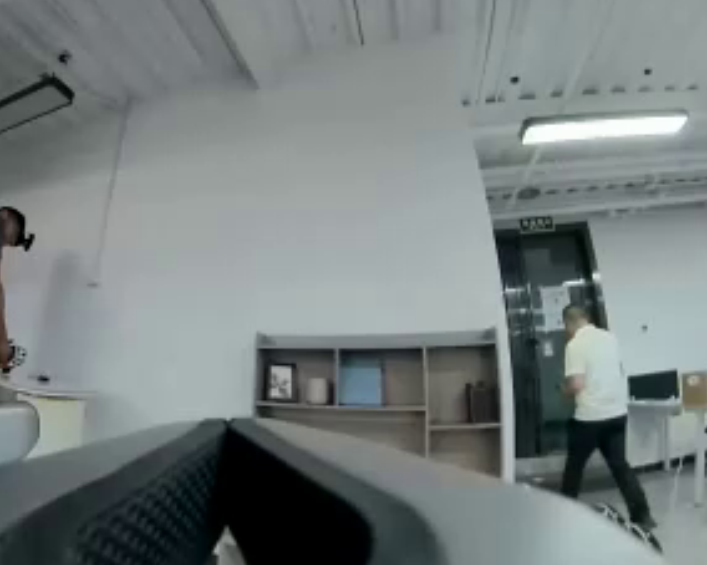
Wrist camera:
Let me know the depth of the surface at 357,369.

1.43 metres

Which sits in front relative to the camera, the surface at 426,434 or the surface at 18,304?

the surface at 426,434

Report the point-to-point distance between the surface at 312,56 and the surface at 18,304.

2.43 metres

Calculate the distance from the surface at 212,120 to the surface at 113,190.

0.75 metres

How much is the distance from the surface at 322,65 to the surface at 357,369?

1.58 metres

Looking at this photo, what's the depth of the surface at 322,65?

1.89 metres

